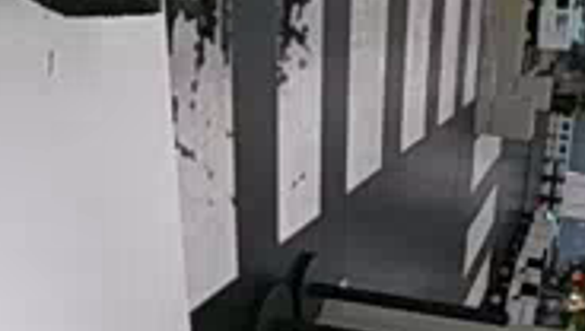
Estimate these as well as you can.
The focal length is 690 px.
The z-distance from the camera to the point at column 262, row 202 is 2.573 m.
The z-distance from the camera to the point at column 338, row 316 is 3.296 m.
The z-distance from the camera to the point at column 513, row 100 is 6.620 m.
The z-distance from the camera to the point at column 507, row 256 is 10.311 m.
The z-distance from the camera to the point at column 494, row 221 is 8.877 m.
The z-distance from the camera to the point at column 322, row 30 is 2.898 m.
